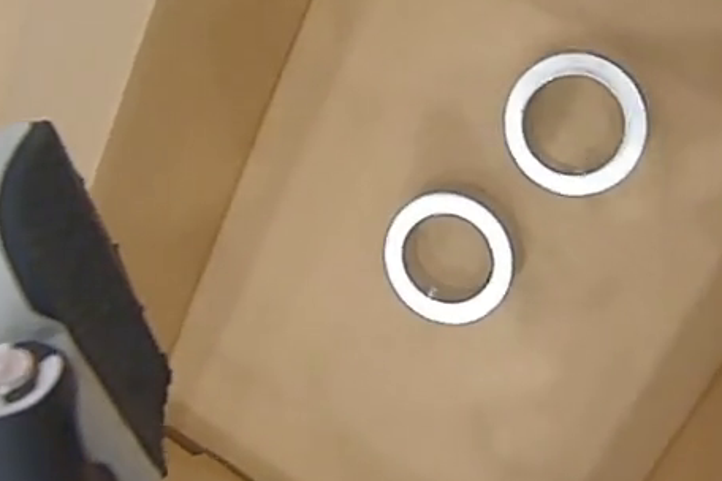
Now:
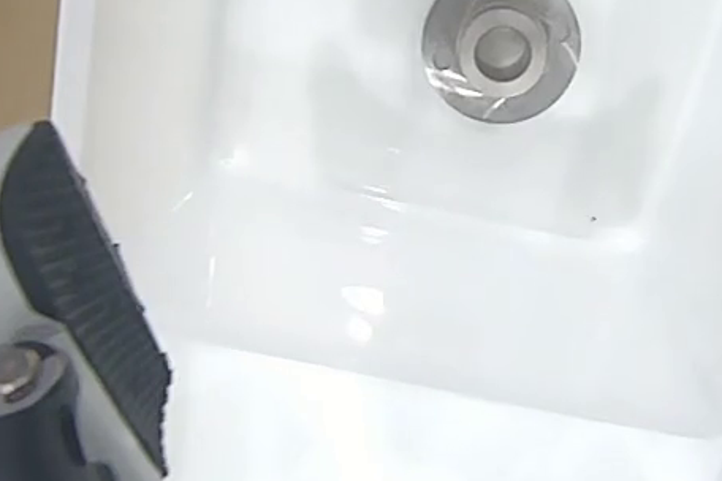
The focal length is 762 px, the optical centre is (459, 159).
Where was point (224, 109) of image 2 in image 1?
out of view
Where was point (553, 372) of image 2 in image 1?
out of view
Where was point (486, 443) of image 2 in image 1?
out of view
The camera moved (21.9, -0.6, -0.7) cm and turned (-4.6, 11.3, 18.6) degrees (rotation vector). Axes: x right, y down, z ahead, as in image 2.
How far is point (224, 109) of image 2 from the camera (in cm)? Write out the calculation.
In image 1: out of view, so can't triangulate
Depth ≈ 28.3 cm
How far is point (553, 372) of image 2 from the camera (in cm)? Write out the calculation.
In image 1: out of view, so can't triangulate
Depth ≈ 31.7 cm
